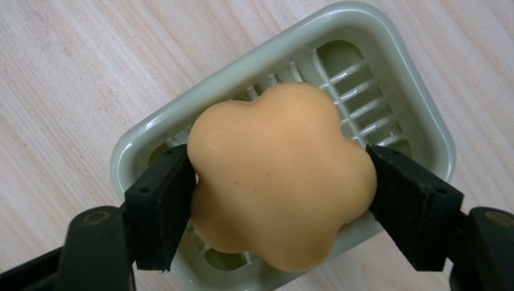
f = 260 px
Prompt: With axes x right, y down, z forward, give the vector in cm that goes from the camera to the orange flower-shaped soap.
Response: (0.9, 1.2, 7.5)

